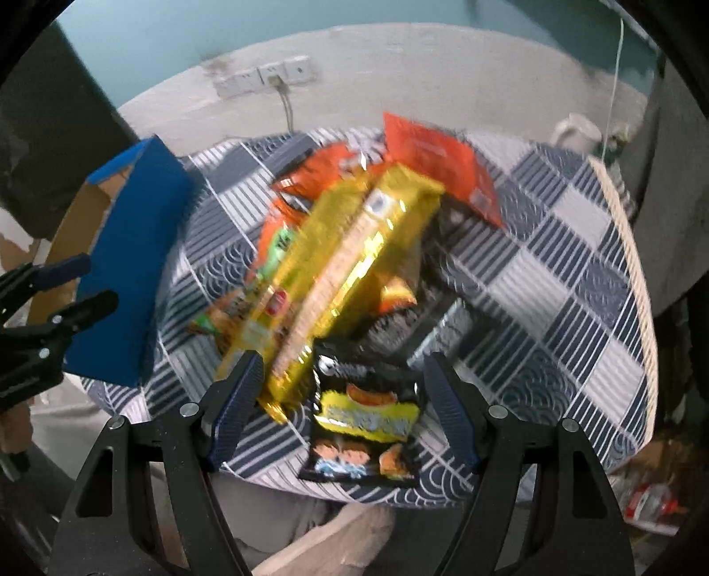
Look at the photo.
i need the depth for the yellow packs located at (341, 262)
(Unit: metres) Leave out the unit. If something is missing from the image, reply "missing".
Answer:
0.184
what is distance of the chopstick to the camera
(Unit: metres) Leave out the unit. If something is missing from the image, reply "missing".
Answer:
missing
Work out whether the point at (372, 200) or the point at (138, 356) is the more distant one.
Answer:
point at (138, 356)
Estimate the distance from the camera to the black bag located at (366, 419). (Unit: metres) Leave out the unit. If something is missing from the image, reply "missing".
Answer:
0.162
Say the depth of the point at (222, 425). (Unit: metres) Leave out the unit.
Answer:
0.070
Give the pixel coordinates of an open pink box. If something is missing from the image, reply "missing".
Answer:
missing
